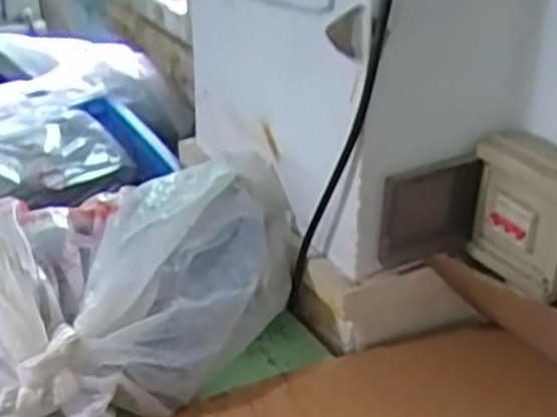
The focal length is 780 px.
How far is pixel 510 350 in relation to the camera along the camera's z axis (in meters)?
0.901

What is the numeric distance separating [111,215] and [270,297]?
0.689 ft

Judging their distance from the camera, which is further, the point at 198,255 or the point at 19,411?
the point at 198,255

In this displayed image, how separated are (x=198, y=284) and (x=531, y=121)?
404mm

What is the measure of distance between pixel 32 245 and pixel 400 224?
0.406m

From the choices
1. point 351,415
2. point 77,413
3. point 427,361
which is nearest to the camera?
point 77,413

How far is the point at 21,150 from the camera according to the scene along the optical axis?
3.804ft

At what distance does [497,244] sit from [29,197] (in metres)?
0.635

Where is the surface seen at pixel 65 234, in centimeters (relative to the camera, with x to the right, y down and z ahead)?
(-24.0, 2.9, 88.1)

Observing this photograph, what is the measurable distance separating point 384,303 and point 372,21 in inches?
12.88

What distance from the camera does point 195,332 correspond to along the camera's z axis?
768 mm

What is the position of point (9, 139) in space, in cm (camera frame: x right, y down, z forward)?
(-41.0, -10.5, 119.2)

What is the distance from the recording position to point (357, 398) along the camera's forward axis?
80.8 cm

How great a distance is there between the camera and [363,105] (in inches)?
30.30

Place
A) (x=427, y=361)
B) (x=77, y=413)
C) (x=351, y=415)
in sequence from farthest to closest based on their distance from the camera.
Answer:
(x=427, y=361) → (x=351, y=415) → (x=77, y=413)

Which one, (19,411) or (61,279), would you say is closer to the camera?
(19,411)

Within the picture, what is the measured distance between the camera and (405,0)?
0.736m

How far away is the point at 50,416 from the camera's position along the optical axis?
74.4 centimetres

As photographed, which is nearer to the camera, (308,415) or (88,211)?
(308,415)

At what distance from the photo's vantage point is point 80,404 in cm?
71.7

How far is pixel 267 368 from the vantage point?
87.5cm

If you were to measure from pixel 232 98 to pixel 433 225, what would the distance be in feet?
1.173

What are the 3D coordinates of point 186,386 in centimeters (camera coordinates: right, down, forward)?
(-9.3, 17.9, 78.5)
